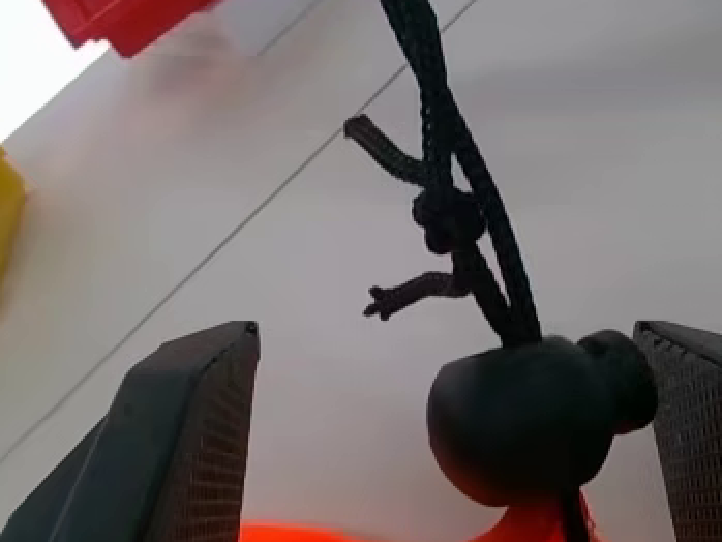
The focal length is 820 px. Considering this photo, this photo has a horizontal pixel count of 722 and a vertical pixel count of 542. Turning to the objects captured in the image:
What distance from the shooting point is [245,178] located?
0.328 meters

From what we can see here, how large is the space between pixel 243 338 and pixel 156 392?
0.98 inches

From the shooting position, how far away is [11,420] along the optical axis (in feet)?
0.959

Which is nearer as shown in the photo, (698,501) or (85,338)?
(698,501)

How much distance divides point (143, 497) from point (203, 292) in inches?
8.68

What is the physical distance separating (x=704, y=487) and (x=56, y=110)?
549 mm

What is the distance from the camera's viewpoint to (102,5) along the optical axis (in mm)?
392

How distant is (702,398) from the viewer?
87 millimetres

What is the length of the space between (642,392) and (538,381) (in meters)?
0.016

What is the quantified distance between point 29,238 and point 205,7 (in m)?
0.147

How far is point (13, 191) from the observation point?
0.461 m

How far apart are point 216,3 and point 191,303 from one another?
0.637 feet

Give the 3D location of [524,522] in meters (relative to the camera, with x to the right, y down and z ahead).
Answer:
(0.020, 0.031, 0.099)

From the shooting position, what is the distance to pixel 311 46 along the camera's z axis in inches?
15.40

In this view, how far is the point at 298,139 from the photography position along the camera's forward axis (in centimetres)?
32.5

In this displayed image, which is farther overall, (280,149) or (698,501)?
(280,149)

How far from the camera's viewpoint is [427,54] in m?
0.098

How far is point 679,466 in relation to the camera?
0.093 metres

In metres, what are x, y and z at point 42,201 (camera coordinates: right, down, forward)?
(-0.173, -0.038, 0.447)

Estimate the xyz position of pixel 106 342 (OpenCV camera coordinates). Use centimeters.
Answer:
(-9.1, 2.6, 29.5)
